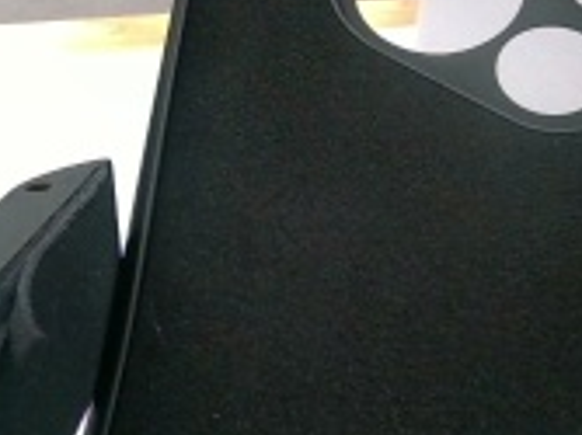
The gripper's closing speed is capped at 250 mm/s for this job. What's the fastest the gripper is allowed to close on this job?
It may close at up to 250 mm/s.
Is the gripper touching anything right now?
The dark gripper finger at the left looks to be right up against the edge of a black phone case, though it's hard to tell if it's actually gripping it.
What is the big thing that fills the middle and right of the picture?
It looks like a black phone case with cutouts for the camera lenses.
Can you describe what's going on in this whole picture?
This is a slightly blurry close-up dominated by a flat, dark item with rounded openings near the top right. A dark gripper finger comes in from the left, and a bright white surface with a bit of light wood colour shows behind them.
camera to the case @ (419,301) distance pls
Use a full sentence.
The depth of the case @ (419,301) is 0.095m.
